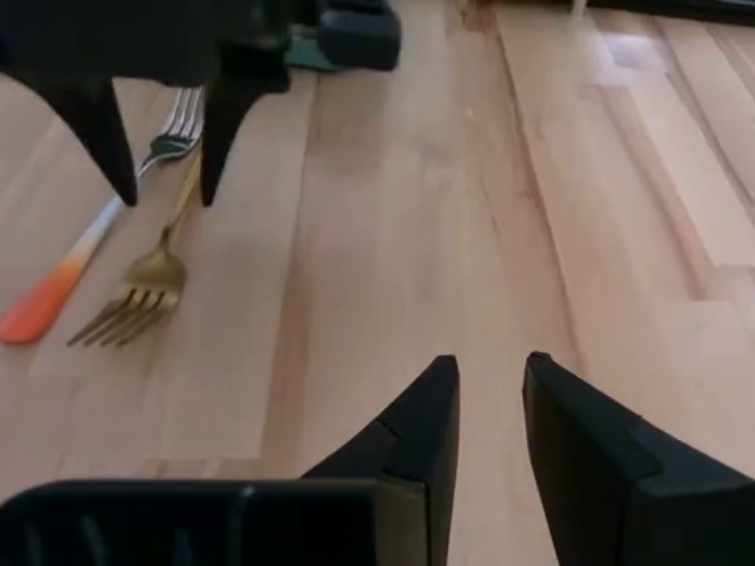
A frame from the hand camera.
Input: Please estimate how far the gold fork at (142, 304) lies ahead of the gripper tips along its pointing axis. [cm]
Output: 10.8 centimeters
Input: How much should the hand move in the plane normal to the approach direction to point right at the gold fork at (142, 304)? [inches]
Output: left 5.7 inches / down 1.2 inches
